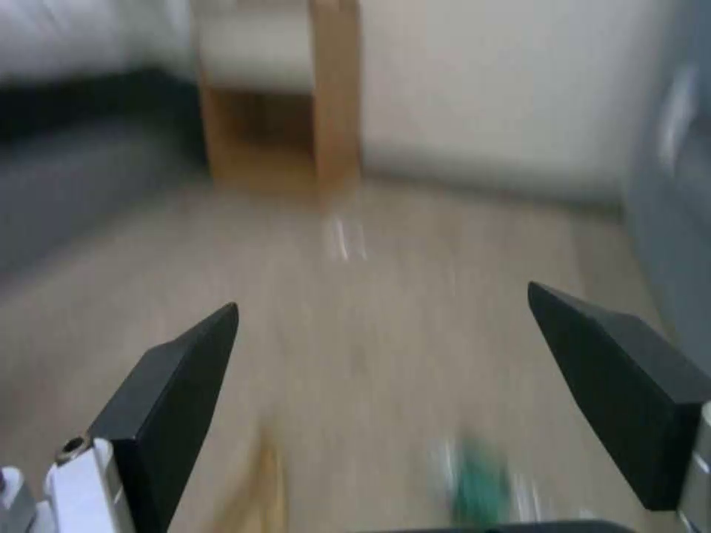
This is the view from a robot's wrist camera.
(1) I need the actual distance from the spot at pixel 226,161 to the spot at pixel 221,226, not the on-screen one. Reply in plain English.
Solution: The real-world distance between the spot at pixel 226,161 and the spot at pixel 221,226 is approximately 10.1 inches.
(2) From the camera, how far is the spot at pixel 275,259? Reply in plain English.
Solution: Seen from the camera, the spot at pixel 275,259 lies at a depth of 34.7 inches.
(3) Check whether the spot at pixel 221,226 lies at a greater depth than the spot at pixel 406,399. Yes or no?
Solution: yes
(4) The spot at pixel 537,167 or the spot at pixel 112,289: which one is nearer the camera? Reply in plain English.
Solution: Between the spot at pixel 537,167 and the spot at pixel 112,289, the lens is nearest to the spot at pixel 112,289.
